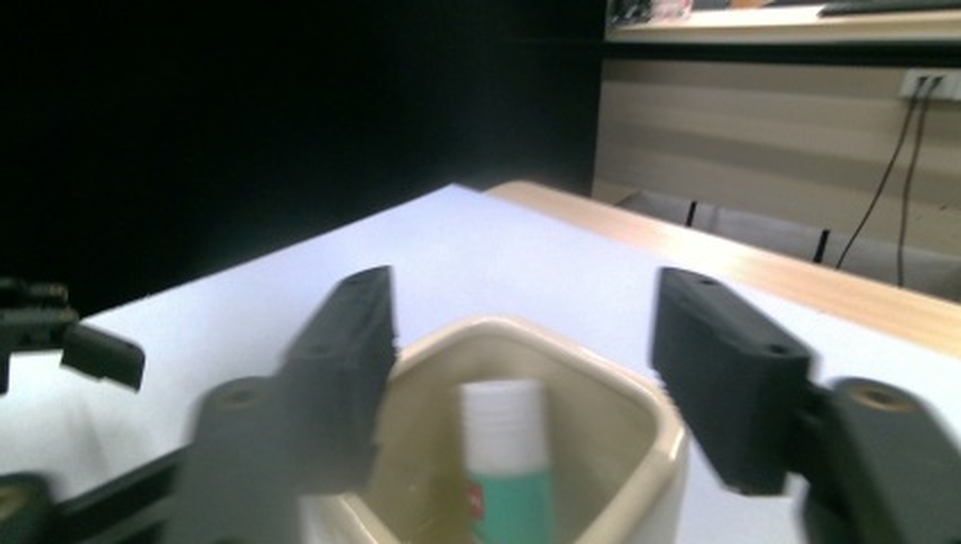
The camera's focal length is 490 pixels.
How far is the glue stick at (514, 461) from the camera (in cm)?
13.9
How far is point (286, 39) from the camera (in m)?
0.734
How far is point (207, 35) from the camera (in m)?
0.665
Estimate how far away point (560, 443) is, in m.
0.158
